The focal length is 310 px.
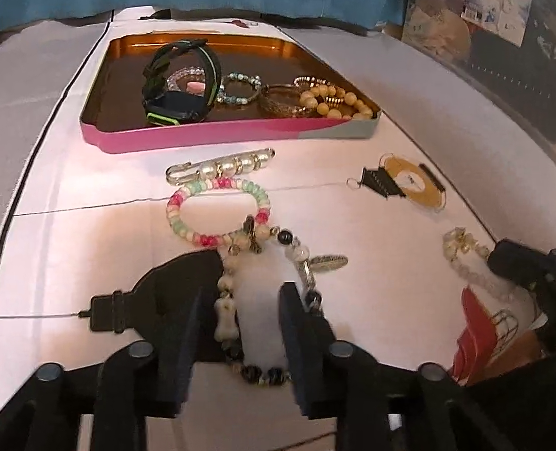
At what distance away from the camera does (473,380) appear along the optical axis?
0.121m

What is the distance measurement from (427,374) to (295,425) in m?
0.060

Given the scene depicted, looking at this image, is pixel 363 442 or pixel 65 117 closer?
pixel 363 442

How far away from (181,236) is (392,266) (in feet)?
0.372

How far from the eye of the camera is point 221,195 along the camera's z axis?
174 mm

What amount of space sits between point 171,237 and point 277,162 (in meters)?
0.092

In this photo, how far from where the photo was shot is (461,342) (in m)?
0.135

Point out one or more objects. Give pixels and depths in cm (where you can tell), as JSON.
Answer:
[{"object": "black watch", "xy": [180, 82], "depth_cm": 26.5}, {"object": "dark storage bin", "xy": [544, 44]}, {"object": "pink tin tray", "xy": [219, 133], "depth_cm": 20.2}, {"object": "pink-and-green bead bracelet", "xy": [219, 213]}, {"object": "cream-and-black beaded bracelet", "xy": [228, 324]}, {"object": "pearl pin", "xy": [219, 166], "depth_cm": 18.5}]

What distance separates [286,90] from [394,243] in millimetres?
194

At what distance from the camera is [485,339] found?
138mm

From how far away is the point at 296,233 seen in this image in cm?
16.6

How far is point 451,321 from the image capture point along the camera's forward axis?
14.4 centimetres

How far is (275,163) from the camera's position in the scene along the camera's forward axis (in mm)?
205

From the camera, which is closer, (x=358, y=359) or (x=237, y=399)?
(x=358, y=359)

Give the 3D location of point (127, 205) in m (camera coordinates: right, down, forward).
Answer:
(-0.082, -0.011, 0.156)

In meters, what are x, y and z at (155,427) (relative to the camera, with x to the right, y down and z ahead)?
(-0.041, 0.074, 0.089)

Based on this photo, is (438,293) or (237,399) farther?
(438,293)

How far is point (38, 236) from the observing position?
12.9 cm
